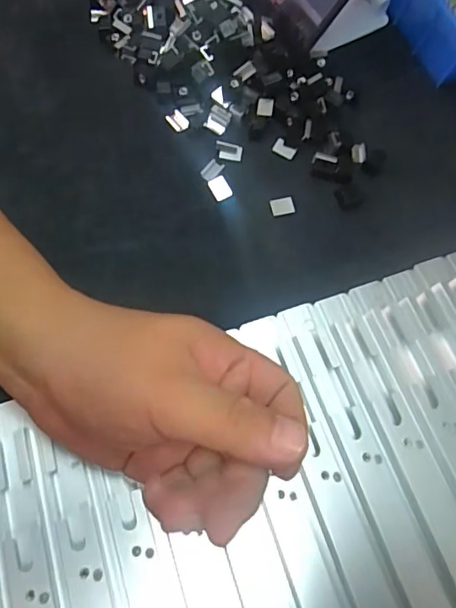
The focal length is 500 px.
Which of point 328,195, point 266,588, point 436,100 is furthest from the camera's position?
point 436,100

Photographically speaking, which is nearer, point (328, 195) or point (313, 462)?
point (313, 462)

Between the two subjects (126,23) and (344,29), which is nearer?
(126,23)

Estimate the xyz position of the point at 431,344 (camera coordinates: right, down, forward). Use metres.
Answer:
(0.124, 0.021, 0.327)

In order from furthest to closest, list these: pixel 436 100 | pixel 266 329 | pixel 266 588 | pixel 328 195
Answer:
1. pixel 436 100
2. pixel 328 195
3. pixel 266 329
4. pixel 266 588

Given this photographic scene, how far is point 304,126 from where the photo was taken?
369 mm

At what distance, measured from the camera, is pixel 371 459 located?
11.90 inches

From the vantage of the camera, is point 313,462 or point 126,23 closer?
point 313,462

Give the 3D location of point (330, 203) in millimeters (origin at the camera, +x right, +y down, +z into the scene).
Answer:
(74, -74, 360)

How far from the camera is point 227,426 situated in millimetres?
223

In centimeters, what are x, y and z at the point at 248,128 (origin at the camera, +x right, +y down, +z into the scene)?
(1.6, -13.4, 36.7)

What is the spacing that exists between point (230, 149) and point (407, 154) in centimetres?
14.0

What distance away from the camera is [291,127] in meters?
0.369

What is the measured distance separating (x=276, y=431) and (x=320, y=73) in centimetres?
28.4

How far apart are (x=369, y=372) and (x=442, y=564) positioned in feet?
0.311

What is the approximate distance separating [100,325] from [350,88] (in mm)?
286

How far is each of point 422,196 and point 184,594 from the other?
0.958 feet

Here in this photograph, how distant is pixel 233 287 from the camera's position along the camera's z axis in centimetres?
33.3

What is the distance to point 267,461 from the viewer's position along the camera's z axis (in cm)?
22.0

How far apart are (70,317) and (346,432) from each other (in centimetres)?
16.8

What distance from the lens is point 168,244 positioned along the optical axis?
338mm

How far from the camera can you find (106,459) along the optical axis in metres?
0.260

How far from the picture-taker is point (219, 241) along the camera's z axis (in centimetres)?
34.2
